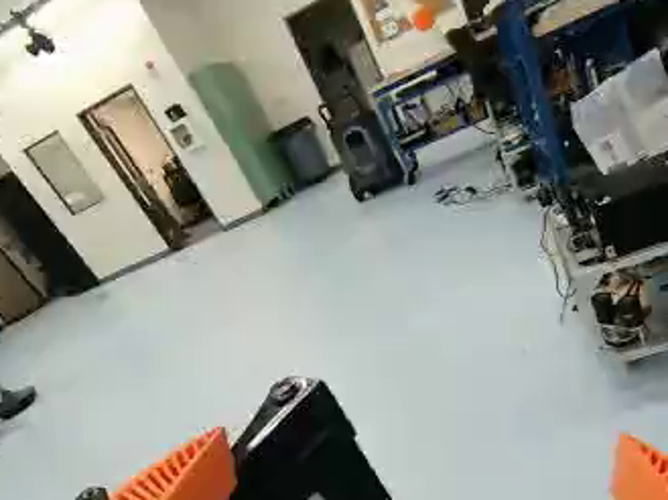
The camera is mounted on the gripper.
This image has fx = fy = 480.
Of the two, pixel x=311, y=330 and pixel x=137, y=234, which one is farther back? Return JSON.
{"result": "pixel x=137, y=234"}
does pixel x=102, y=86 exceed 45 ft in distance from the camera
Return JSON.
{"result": false}
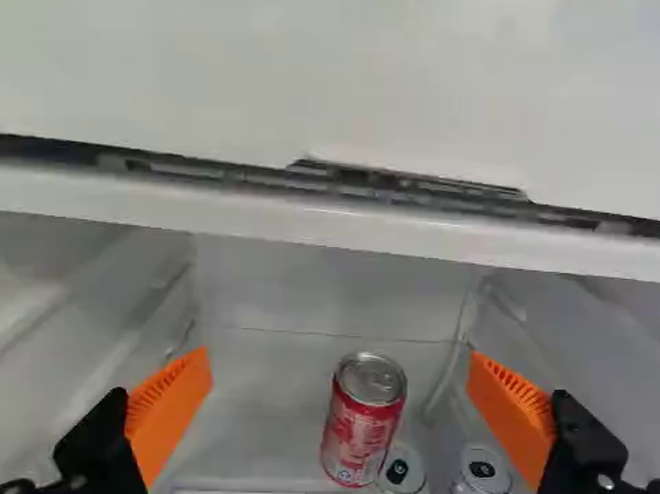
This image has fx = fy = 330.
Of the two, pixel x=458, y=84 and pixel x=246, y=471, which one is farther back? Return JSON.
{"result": "pixel x=246, y=471"}
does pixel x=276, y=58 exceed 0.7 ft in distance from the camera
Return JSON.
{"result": false}
